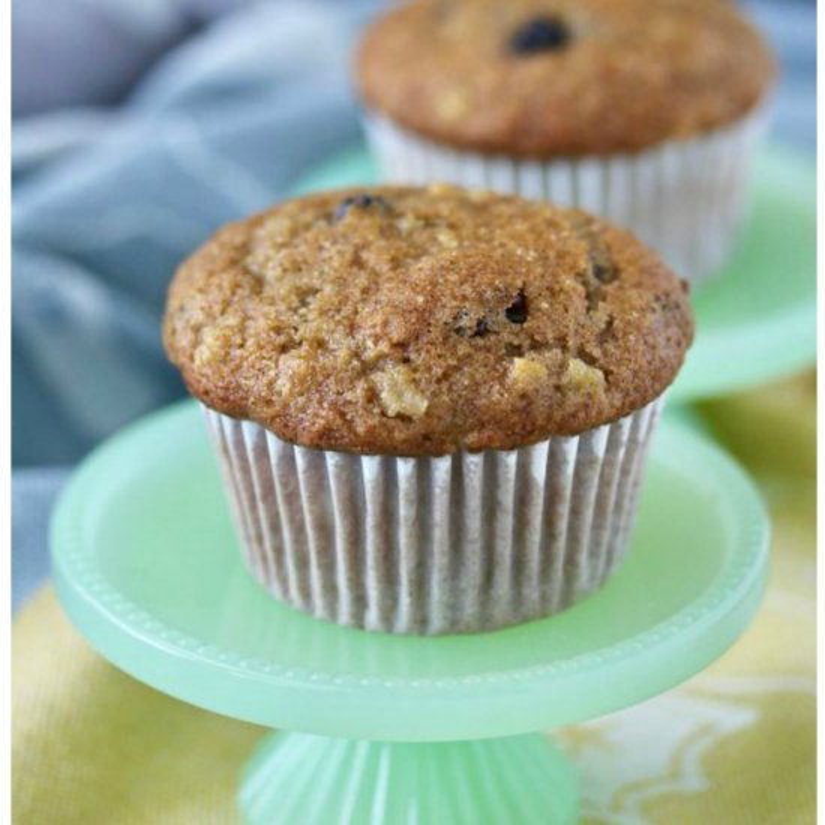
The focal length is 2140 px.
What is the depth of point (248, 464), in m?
0.302
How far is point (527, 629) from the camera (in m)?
0.302
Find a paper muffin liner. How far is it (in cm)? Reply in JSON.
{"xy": [434, 525], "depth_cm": 29.4}
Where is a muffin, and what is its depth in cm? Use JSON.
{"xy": [429, 401], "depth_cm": 28.1}
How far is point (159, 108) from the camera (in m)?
0.464
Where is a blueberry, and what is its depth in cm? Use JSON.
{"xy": [540, 35], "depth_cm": 39.1}
